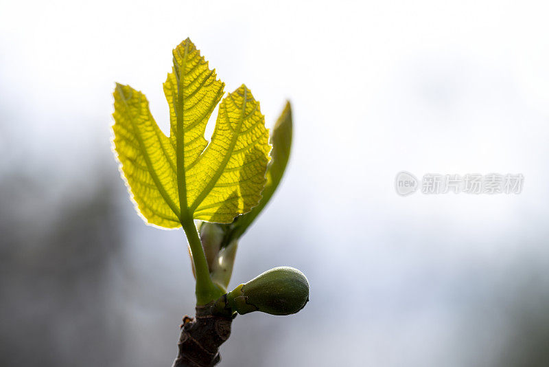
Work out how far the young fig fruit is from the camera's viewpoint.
roughly 7.3 inches
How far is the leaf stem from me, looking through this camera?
roughly 7.5 inches
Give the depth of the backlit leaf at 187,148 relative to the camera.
roughly 7.6 inches
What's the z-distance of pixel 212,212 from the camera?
roughly 7.7 inches
